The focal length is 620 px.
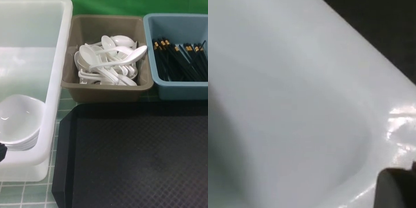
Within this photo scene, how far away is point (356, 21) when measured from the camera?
1.352 feet

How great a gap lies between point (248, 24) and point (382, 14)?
0.193 meters

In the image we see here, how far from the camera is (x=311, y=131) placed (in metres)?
0.240

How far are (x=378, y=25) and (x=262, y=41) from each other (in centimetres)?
18.7

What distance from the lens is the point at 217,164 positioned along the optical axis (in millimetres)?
347

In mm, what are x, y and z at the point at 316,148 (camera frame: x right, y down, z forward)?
(2, 17, 245)

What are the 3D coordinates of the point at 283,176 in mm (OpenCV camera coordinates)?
(-13, 33, 286)

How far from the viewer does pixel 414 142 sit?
0.200 metres

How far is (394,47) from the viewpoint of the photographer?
40.2 centimetres

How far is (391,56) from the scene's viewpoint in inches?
15.69

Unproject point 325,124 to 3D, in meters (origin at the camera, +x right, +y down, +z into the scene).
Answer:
(0.004, 0.007, 0.228)

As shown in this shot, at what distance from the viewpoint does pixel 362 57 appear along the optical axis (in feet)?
0.700

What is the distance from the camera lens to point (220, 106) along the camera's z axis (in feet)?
1.014

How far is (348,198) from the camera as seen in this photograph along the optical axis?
190 millimetres

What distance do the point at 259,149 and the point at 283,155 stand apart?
24mm

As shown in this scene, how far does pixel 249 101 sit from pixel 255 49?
0.038 metres

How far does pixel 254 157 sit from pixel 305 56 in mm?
100
